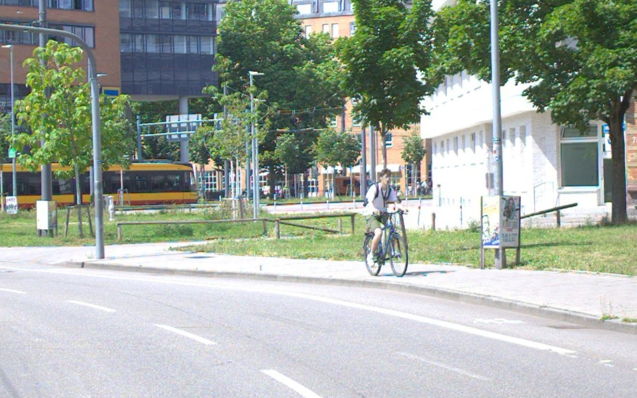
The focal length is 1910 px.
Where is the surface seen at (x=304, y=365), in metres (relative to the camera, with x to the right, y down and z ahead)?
(-0.14, 1.59, 18.27)

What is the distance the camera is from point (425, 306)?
27240 millimetres

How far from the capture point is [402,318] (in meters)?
24.9

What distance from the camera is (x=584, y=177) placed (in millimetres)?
72197

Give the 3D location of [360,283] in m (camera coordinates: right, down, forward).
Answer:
(0.71, 1.43, 32.42)

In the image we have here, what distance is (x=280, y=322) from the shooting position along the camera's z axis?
24.3 meters

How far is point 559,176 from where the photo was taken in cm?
6889

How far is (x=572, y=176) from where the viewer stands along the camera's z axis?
68660 mm

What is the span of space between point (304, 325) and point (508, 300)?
4.10 meters

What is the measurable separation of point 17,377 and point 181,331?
18.8ft

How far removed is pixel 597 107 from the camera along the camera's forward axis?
49.6m

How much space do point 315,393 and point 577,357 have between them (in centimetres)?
456

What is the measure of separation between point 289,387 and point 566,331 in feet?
25.3

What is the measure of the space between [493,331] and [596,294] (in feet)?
14.1

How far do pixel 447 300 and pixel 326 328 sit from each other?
5786mm

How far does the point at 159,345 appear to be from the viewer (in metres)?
20.5

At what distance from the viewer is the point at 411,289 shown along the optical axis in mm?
30150

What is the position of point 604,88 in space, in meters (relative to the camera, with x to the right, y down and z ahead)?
(7.26, -2.78, 48.67)
